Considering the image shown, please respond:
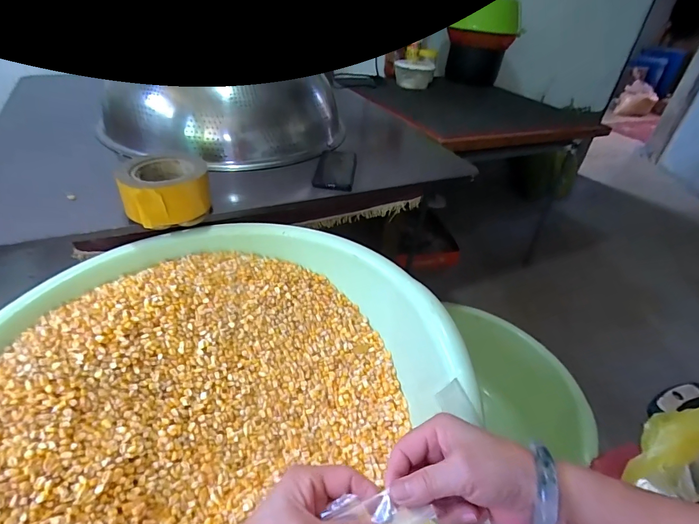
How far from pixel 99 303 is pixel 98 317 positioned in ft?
0.085

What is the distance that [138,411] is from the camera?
1.542ft

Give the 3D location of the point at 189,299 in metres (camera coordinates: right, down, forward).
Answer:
(-0.232, 0.054, 0.570)

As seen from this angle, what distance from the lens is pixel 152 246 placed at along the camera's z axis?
60.4cm

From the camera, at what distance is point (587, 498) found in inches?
10.17

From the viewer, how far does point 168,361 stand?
1.698ft

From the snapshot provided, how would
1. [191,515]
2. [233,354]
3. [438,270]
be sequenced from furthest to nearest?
[438,270] → [233,354] → [191,515]

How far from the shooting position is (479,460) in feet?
0.879

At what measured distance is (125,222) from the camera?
0.592 m

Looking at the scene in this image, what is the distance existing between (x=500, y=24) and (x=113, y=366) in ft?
5.460

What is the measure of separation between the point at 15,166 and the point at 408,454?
2.652 feet

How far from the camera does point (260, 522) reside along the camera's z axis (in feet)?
0.864

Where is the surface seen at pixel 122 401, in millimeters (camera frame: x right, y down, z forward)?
(-270, 166, 467)

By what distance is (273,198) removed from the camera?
1034mm

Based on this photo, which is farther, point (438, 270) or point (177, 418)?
point (438, 270)

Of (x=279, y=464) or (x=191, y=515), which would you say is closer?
(x=191, y=515)

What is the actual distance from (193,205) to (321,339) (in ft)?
0.925

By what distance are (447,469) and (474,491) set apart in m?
0.021

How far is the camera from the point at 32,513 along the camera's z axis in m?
0.370

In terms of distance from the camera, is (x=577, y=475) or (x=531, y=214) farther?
(x=531, y=214)

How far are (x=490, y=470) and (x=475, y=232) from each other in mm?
1832

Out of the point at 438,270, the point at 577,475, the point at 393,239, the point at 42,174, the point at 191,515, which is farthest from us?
the point at 438,270

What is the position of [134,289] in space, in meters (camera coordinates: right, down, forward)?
(-0.300, 0.039, 0.548)
